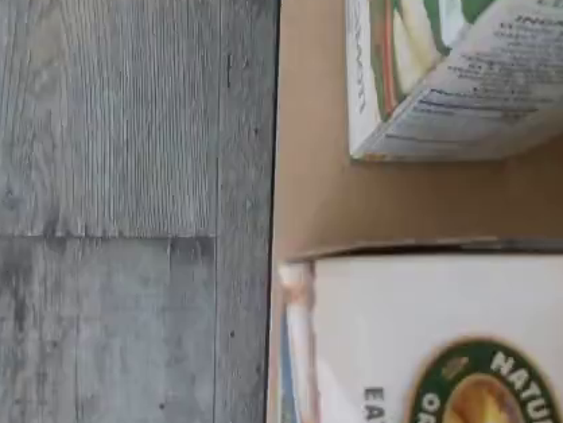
> What's the extra depth of pixel (x=156, y=88) beyond pixel (x=459, y=62) (mm)? Roughly is fine. Number only.
232
> What is the depth value of pixel (x=559, y=38) (mm)? Roughly is fine. Number only.
157
> Give me the range from the camera to pixel (x=57, y=228). (Unit: mm) Roughly is fine. Number only.
400
> What's the z-distance of pixel (x=315, y=0) from the camera (mm)? Roughly is fine. Number only.
331
> Need the closer of pixel (x=253, y=197) and pixel (x=500, y=16) to the camera.
pixel (x=500, y=16)
